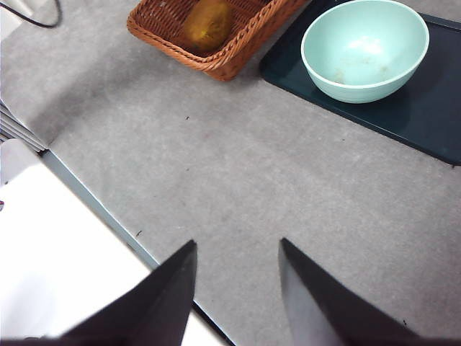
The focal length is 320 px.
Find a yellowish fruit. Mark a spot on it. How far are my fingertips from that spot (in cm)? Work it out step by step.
Where the fingertips would meet: at (238, 250), depth ~ 12.3 cm
Yellowish fruit: at (207, 24), depth ~ 41.9 cm
Ahead = object depth - fingertip depth = 41.9 - 12.3 = 29.6 cm
Right of the fingertips ~ -3.8 cm
Down from the fingertips ~ -22.0 cm
Total distance = sqrt(ahead**2 + right**2 + down**2) = sqrt(29.6**2 + (-3.8)**2 + (-22.0)**2) = 37.1 cm
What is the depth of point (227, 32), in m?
0.45
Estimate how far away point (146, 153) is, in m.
0.42
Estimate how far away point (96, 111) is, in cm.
48.1
